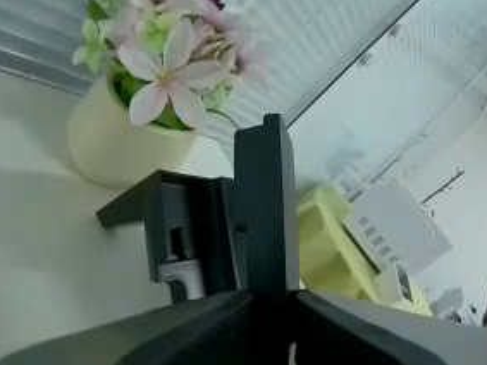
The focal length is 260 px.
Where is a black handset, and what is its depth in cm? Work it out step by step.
Pixel: (269, 236)
Endpoints: (262, 123), (268, 297)
Apparent size = √((268 - 262)² + (297 - 123)²) = 174 px
Real size ≈ 7.3 cm
Distance from the camera = focal length · real size / apparent size = 260 · 7.3 / 174 = 10.9 cm
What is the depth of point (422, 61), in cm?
71.5
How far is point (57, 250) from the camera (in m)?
0.149
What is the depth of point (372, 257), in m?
0.782
